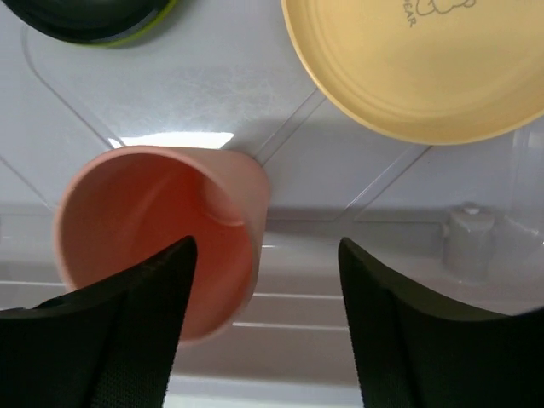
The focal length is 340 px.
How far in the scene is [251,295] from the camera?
0.446 ft

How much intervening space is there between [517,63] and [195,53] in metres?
0.211

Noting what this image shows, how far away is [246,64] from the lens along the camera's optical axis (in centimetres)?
23.1

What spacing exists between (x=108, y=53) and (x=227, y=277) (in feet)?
0.609

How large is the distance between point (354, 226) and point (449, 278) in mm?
80

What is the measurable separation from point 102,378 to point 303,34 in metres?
0.205

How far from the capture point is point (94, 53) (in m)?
0.243

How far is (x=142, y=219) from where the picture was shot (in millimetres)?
182

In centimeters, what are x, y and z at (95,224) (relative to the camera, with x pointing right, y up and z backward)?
(-7.9, -0.9, -15.1)

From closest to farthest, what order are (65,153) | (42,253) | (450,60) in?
(450,60), (65,153), (42,253)

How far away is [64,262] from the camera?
0.465 ft

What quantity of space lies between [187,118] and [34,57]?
124 millimetres

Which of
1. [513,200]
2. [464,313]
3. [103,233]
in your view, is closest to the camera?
[464,313]

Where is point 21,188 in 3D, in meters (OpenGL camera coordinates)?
(-0.208, 0.013, -0.280)

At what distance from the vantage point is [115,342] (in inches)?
2.98

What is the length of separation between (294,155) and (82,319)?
0.641 feet

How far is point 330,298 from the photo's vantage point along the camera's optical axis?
229mm

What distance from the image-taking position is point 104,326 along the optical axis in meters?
0.071

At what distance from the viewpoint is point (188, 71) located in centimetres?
23.8

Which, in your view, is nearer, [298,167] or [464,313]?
[464,313]

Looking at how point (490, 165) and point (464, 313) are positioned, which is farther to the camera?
point (490, 165)

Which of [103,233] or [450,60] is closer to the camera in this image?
[103,233]

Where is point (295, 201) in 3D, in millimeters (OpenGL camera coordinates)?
(18, 2, -253)
